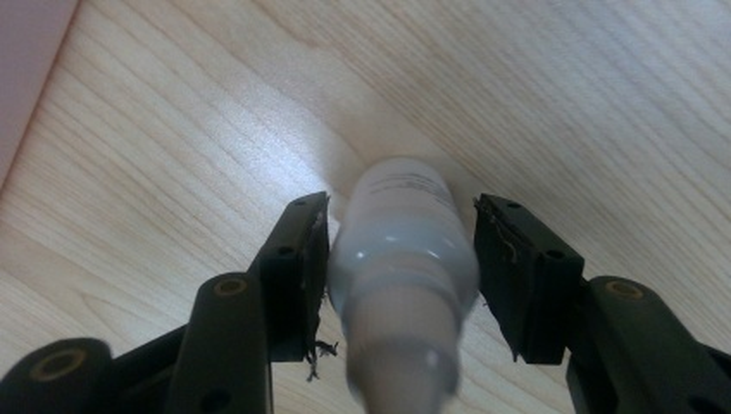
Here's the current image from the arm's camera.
- the surface at (x=650, y=54) to the surface at (x=278, y=23) dist (centimeters): 10.3
- the small white bottle at (x=404, y=250) depth from viewpoint (centimeters): 7.0
- lens-to-surface at (x=437, y=102) distance (centimeters): 11.0
